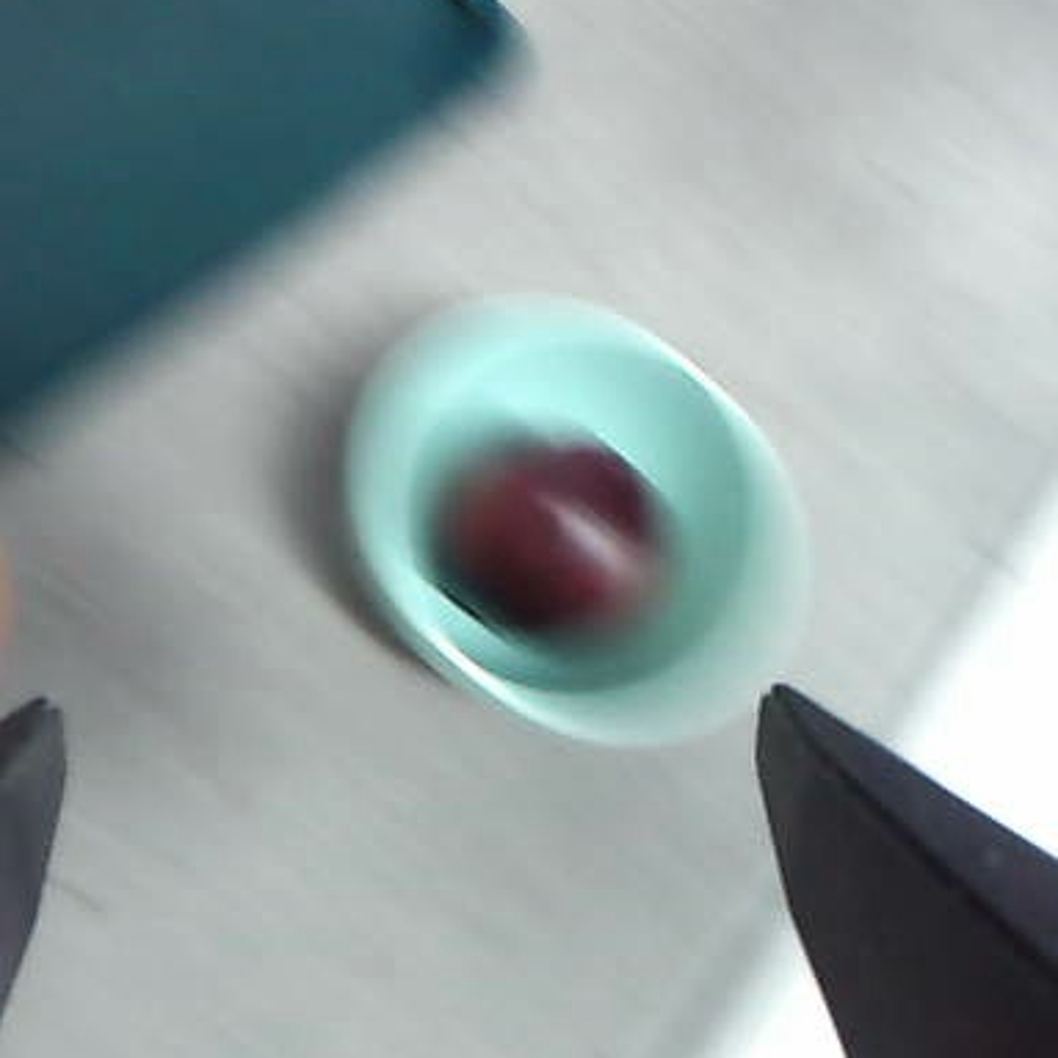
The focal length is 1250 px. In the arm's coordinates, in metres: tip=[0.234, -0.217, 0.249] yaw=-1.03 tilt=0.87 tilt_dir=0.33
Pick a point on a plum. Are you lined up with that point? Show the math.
Plum: at (551, 523)
Where the gripper would land if lowered vertically: (211, 955)
Gap right in the image ≈ 0.077 m
Gap up in the image ≈ 0.102 m
Image right, in the arm's axes = (cos(yaw), sin(yaw)) = (cos(-1.03), sin(-1.03)) = (0.515, -0.857)
Image up, in the arm's axes = (-sin(yaw), cos(yaw)) = (0.857, 0.515)
Move = gap right * image right + gap up * image up = 0.077 * (0.515, -0.857) + 0.102 * (0.857, 0.515) = (0.127, -0.013) m
Target = tip + move = (0.234, -0.217) + (0.127, -0.013) = (0.361, -0.230) m
Distance to move = sqrt(0.127^2 + (-0.013)^2) = 0.128 m
Lined up (within 0.02 m)? 0.128 >= 0.02, so no
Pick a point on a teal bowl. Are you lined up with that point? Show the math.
Teal bowl: at (495, 371)
Where the gripper would land if lowered vertically: (211, 955)
Gap right in the image ≈ 0.071 m
Gap up in the image ≈ 0.161 m
Image right, in the arm's axes = (cos(yaw), sin(yaw)) = (cos(-1.03), sin(-1.03)) = (0.515, -0.857)
Image up, in the arm's axes = (-sin(yaw), cos(yaw)) = (0.857, 0.515)
Move = gap right * image right + gap up * image up = 0.071 * (0.515, -0.857) + 0.161 * (0.857, 0.515) = (0.175, 0.022) m
Target = tip + move = (0.234, -0.217) + (0.175, 0.022) = (0.409, -0.195) m
Distance to move = sqrt(0.175^2 + 0.022^2) = 0.176 m
Lined up (within 0.02 m)? 0.176 >= 0.02, so no
